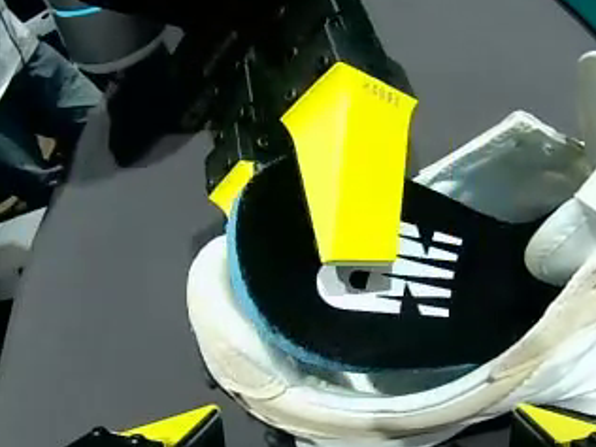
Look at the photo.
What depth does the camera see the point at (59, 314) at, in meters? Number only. 0.271
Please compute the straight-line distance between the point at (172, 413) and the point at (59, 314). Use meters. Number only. 0.140
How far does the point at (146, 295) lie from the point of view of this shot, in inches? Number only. 10.2
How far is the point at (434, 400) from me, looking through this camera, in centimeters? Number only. 10.1
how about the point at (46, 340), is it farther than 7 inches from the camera yep
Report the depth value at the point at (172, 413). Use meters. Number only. 0.204
